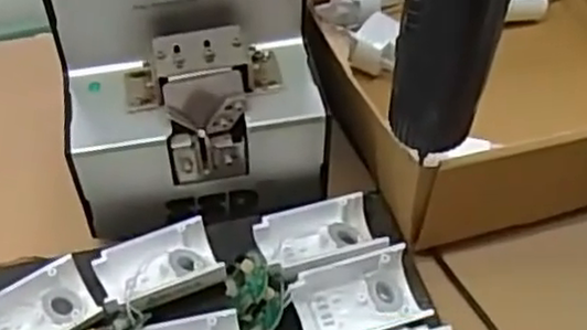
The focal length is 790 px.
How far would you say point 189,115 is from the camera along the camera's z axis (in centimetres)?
36.9

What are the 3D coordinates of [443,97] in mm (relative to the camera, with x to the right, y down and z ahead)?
(56, -26, 308)

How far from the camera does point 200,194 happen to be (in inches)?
15.67

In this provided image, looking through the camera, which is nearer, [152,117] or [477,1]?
[477,1]

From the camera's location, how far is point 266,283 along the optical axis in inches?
14.62

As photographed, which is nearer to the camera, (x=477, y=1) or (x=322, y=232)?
(x=477, y=1)

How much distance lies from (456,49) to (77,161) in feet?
0.594

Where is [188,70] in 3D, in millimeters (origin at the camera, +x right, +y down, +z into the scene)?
(-49, -44, 361)

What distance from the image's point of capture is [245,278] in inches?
14.87

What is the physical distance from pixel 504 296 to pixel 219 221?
148mm

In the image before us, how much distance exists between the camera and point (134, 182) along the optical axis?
1.246ft

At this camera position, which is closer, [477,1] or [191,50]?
[477,1]

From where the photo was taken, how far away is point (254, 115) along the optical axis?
376 millimetres

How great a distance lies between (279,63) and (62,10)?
0.109 m

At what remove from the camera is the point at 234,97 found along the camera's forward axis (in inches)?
14.48

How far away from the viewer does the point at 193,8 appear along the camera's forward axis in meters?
0.384

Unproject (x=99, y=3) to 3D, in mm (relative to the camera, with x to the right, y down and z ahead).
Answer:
(-92, -77, 362)

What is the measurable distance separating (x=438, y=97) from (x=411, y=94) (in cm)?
1.0

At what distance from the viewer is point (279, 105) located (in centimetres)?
37.8

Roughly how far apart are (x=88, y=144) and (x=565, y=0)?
1.108 ft

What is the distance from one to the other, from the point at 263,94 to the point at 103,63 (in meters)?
0.083
